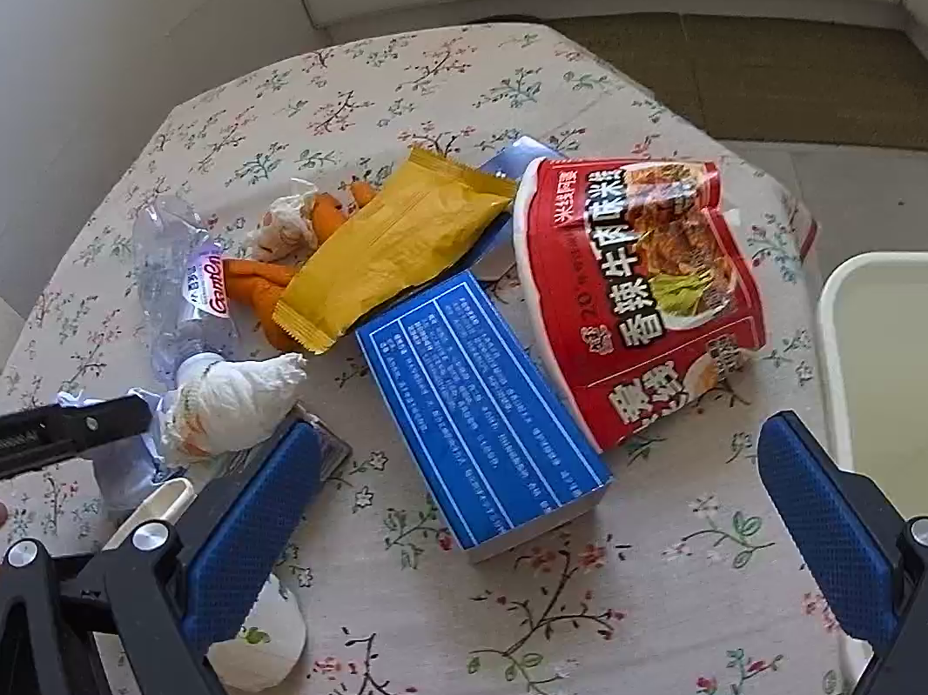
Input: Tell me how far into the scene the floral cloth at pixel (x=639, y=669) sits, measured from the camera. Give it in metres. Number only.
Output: 0.151
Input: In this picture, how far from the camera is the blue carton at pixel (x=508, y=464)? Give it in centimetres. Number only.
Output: 17.1
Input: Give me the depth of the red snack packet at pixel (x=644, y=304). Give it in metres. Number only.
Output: 0.195
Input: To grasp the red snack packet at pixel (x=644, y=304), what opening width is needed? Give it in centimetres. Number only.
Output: 8.2
